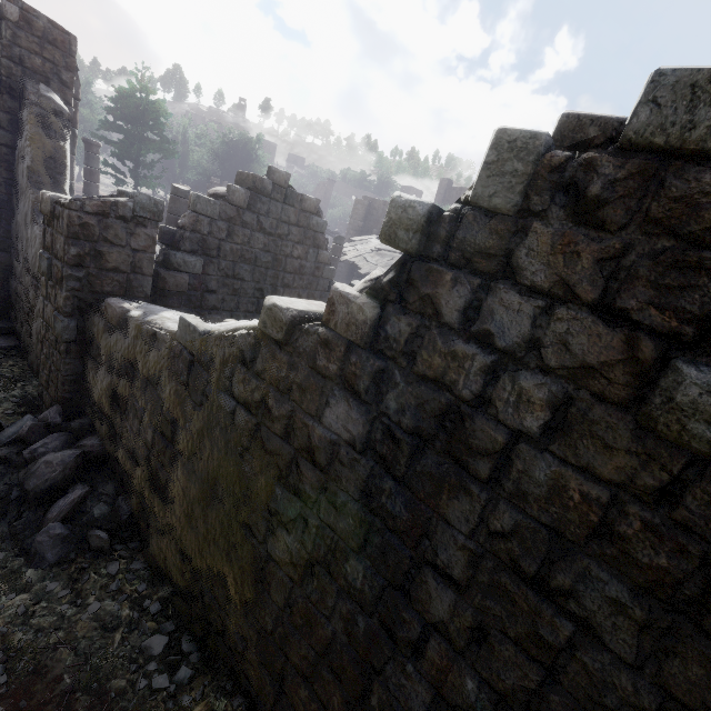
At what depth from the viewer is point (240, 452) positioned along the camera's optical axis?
3.94 m

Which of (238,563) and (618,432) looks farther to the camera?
(238,563)

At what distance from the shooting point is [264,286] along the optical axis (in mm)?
9438

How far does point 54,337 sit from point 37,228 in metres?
3.16

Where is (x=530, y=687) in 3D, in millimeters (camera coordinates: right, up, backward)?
(1099, -2082, -2232)

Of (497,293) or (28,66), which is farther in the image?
(28,66)

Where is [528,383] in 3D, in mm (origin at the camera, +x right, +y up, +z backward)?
(1039, -170, -2139)

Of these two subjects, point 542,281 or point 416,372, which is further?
point 416,372

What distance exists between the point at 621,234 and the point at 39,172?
11.2 meters

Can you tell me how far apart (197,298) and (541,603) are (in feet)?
26.6

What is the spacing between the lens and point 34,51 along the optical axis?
26.8 feet

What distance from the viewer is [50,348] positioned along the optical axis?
6602 millimetres

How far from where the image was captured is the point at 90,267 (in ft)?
19.6

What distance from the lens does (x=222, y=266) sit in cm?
827

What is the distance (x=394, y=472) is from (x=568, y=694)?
1.59m

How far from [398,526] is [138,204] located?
6534 millimetres

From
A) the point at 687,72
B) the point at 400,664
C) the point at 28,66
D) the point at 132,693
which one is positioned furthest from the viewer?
the point at 28,66

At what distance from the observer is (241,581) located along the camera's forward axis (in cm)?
396

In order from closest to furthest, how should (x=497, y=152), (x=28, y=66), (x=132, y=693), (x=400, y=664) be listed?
(x=497, y=152) < (x=400, y=664) < (x=132, y=693) < (x=28, y=66)

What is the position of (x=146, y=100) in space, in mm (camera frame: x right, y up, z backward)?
(-16724, 20361, -28391)

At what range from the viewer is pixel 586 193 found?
1.91 m

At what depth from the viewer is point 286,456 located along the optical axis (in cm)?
351

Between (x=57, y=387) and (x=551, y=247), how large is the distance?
8.06 meters
